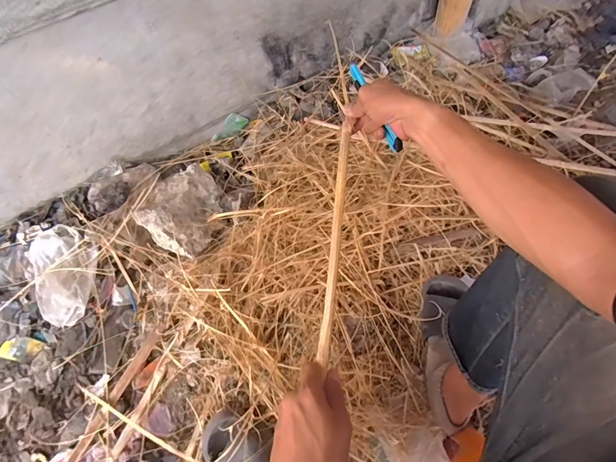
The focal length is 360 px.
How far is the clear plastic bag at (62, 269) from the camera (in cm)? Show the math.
Edges: (62, 224), (62, 327)
Real size ≈ 25.9 cm
Apparent size = 327 − 224 = 103 px
Distance = focal length × real size ÷ apparent size = 360 × 25.9 ÷ 103 = 90.5 cm
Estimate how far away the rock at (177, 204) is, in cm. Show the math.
Edges: (213, 177), (157, 245)
Real size ≈ 22.6 cm
Apparent size = √((213 − 157)² + (245 − 177)²) = 88 px
Distance = focal length × real size ÷ apparent size = 360 × 22.6 ÷ 88 = 92.5 cm
